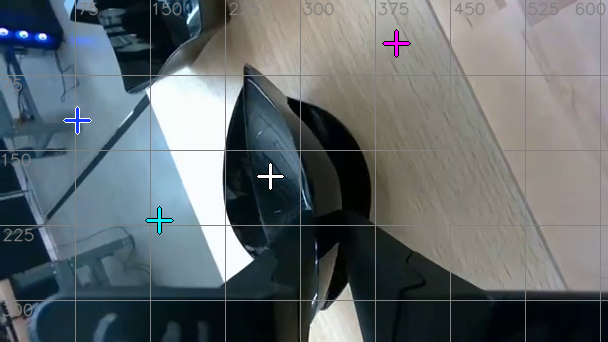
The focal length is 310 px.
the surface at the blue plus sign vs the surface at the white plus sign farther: surface at the blue plus sign
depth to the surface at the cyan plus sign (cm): 225
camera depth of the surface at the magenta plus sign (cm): 12
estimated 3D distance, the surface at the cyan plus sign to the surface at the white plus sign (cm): 241
